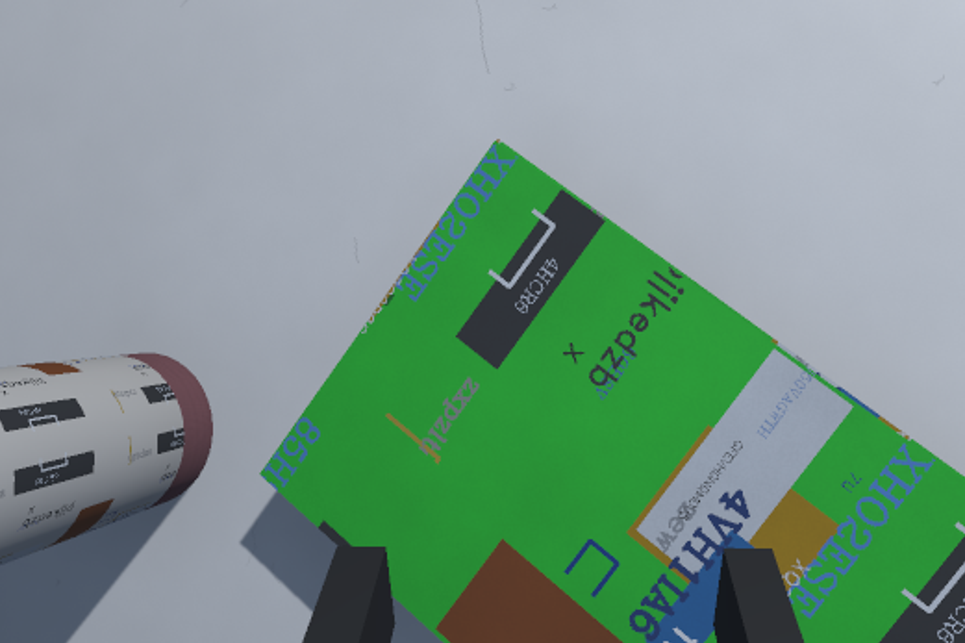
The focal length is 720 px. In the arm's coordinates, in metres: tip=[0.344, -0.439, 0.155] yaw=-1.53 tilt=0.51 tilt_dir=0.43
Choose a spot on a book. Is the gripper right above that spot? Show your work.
Book: at (626, 471)
Going straight down, the gripper lands at: (601, 496)
Offset right in the picture ≈ 0.007 m
Offset up in the picture ≈ 0.008 m
Picture right, in the arm's axes = (cos(yaw), sin(yaw)) = (cos(-1.53), sin(-1.53)) = (0.041, -0.999)
Picture up, in the arm's axes = (-sin(yaw), cos(yaw)) = (0.999, 0.041)
Move = offset right · picture right + offset up · picture up = 0.007 · (0.041, -0.999) + 0.008 · (0.999, 0.041) = (0.008, -0.007) m
Goal = tip + move = (0.344, -0.439) + (0.008, -0.007) = (0.352, -0.446) m
Length of the move = √(0.008² + (-0.007)²) = 0.011 m
Lined up (within 0.02 m)? 0.011 < 0.02, so yes
